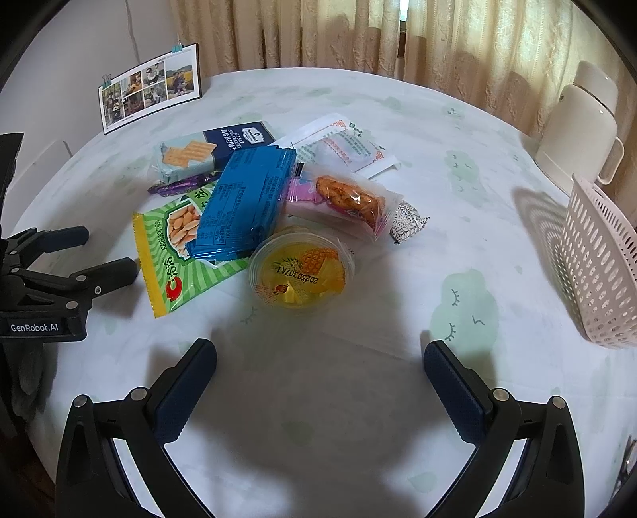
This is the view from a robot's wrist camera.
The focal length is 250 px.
How far is the green peanut bag at [179, 255] from me, looking through this camera (centimeters)?
12.8
Next, the distance between the blue pack at [247, 199] and the white printed packet at [342, 148]. (Unit: centimeters)
9.9
Which is further off, the yellow pineapple jelly cup at [301, 275] or the point at [471, 140]?
point at [471, 140]
ok so the purple candy at [183, 185] and the blue pack at [247, 199], which one is further away from the camera in this shot
purple candy
Along the viewing direction, how far away is the small patterned candy at [410, 223] (centimeters)?
14.4
Find the real distance, not the image one, between the cracker pack at [207, 150] and the purple candy at [183, 185]. (Unit: centimeters)
3.7
